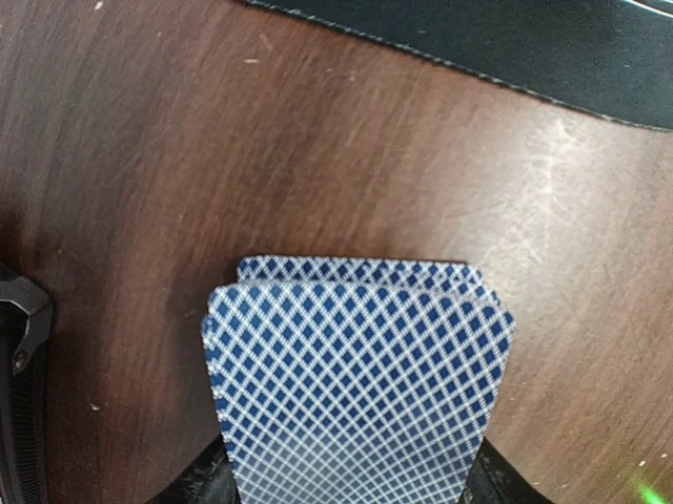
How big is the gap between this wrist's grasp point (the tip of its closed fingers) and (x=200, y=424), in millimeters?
48

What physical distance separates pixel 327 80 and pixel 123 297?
0.265ft

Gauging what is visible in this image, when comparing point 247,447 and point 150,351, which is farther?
point 150,351

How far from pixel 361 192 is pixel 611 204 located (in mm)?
80

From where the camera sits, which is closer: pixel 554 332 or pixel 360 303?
pixel 360 303

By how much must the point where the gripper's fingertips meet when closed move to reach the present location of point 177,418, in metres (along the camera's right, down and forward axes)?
(-0.055, -0.003, 0.004)

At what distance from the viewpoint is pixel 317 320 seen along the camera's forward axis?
0.223ft

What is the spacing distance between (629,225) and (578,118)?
0.131 feet

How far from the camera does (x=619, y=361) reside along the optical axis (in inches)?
4.04

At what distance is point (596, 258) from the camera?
9.2 centimetres

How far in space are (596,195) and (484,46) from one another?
0.181ft

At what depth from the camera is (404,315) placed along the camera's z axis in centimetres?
6.7

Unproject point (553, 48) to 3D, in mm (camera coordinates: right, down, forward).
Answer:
(58, -60, 75)

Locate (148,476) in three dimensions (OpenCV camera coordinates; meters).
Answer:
(-0.075, 0.081, 0.103)

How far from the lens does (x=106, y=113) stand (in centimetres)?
7.6

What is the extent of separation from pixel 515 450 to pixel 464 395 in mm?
70

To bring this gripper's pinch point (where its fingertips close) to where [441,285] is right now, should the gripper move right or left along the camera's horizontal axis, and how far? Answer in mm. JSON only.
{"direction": "right", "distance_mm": 22}

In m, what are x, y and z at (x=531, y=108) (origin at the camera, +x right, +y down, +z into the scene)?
(0.051, -0.042, 0.081)

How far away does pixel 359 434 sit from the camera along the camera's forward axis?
72mm

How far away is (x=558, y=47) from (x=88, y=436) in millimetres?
203

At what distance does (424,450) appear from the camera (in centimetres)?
7.1

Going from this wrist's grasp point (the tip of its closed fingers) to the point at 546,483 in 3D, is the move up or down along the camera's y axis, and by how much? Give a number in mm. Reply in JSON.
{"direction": "down", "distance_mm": 42}

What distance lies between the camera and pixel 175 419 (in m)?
0.097

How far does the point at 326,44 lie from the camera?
7.6 cm
